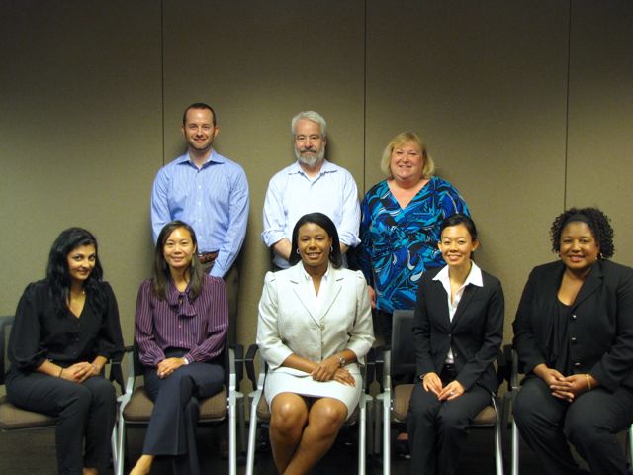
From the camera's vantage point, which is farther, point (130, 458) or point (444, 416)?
point (130, 458)

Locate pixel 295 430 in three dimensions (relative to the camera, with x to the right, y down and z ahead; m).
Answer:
(-0.10, 0.90, 3.38)

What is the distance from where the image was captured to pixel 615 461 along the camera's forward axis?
10.4 ft

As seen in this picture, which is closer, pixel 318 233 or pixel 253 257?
pixel 318 233

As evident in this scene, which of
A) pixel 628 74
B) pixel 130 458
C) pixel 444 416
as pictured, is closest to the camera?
pixel 444 416

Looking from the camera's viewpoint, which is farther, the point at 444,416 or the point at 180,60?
the point at 180,60

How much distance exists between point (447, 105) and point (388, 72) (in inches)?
17.9

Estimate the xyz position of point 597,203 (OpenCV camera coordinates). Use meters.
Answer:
(1.89, -0.23, 4.89)

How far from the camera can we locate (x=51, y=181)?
4.96m

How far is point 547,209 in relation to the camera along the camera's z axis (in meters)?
4.90

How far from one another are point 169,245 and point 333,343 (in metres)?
1.01

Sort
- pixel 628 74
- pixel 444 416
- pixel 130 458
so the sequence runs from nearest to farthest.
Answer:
pixel 444 416 < pixel 130 458 < pixel 628 74

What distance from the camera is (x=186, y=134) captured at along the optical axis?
180 inches

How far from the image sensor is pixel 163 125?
16.2 feet

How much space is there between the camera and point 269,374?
3.68m

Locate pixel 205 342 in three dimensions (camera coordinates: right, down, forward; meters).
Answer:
(-0.58, 0.55, 3.78)

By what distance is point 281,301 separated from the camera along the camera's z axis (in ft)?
12.1

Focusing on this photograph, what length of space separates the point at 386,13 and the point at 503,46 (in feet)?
2.66

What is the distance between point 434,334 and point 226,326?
1083 mm

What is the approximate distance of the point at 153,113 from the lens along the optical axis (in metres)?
4.93

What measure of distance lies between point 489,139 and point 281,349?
2.18 metres

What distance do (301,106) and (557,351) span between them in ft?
7.81

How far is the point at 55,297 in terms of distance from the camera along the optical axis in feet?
12.0
